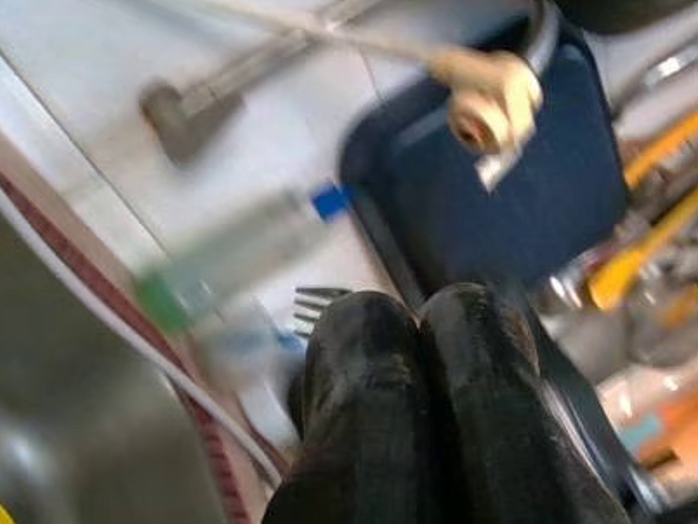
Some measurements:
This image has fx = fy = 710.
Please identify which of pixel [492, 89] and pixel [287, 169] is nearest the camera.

pixel [492, 89]

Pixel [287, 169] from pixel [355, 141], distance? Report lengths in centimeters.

6.5

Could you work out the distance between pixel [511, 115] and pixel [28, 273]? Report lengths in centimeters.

33.3

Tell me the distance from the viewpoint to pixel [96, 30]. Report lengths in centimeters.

49.4

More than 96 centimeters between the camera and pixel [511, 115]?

no

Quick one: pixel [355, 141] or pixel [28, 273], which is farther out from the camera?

pixel [355, 141]

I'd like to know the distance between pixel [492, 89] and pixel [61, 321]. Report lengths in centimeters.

33.9

